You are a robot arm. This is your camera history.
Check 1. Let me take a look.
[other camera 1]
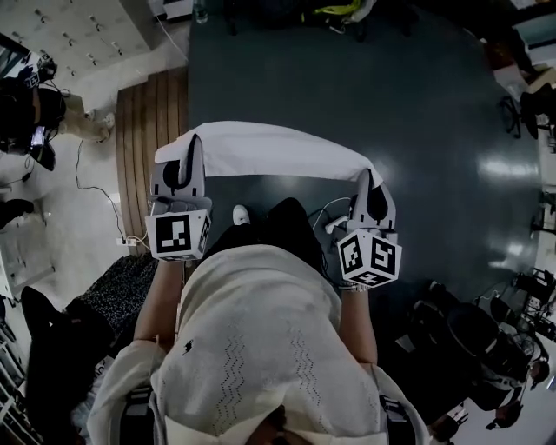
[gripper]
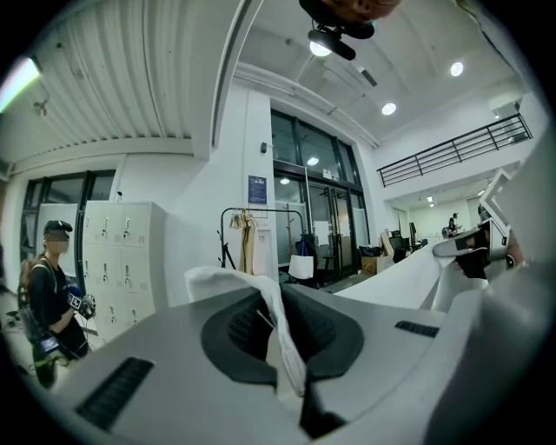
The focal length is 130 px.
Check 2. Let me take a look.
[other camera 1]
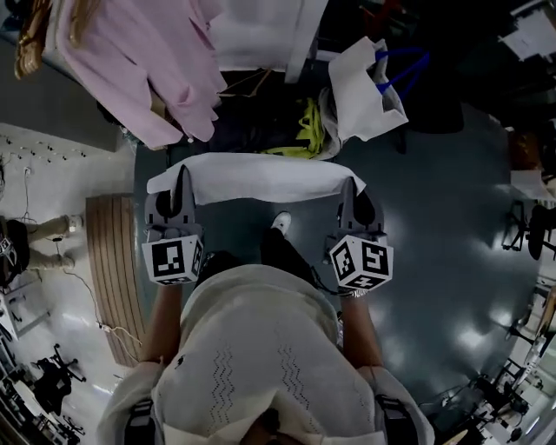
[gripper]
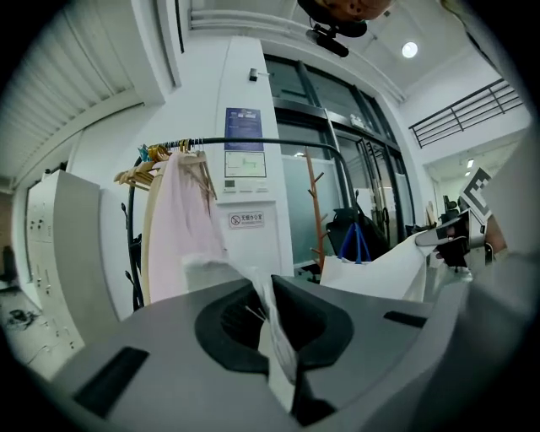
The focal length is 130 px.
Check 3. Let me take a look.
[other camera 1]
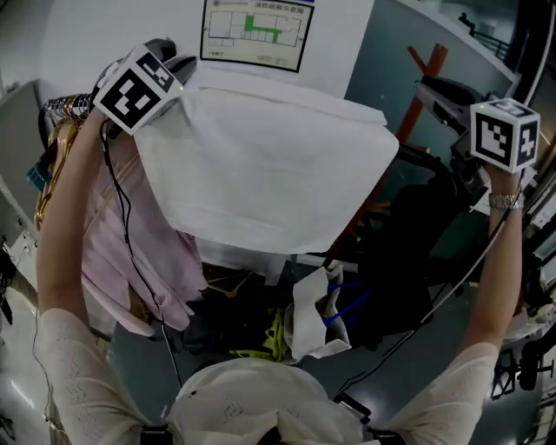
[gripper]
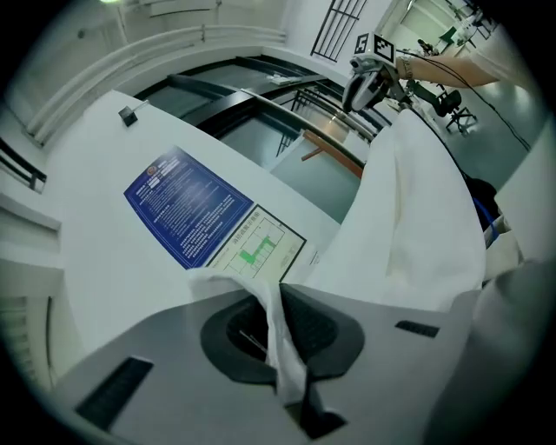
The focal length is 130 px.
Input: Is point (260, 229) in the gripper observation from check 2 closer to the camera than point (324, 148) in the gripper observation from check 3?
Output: no
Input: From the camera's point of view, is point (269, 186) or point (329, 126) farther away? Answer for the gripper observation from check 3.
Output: point (329, 126)
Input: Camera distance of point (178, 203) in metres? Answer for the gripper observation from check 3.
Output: about 0.39 meters
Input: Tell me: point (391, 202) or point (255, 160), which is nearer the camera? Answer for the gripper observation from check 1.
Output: point (255, 160)
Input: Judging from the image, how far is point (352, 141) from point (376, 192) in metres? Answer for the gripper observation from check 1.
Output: about 2.22 meters
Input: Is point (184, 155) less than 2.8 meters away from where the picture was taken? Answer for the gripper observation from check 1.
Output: yes
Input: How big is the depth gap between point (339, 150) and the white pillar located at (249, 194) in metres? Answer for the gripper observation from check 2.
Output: about 0.70 meters
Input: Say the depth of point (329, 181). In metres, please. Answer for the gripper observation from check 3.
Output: about 1.07 meters
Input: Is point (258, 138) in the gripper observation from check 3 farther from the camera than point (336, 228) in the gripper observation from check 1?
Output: no
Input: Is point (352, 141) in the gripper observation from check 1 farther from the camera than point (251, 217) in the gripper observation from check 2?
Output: yes
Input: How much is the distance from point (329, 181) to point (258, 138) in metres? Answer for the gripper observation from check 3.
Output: about 0.77 meters
